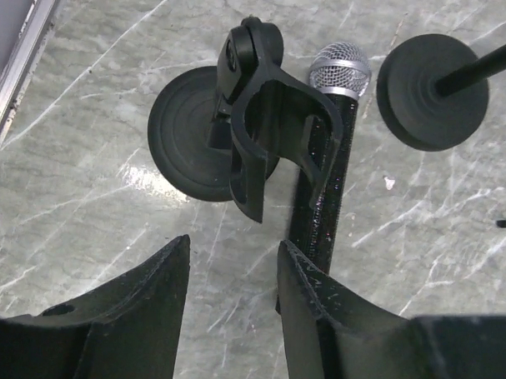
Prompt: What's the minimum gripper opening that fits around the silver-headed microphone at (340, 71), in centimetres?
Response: Approximately 4.8 centimetres.

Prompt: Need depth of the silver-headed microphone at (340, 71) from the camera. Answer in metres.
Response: It's 0.283 metres away.

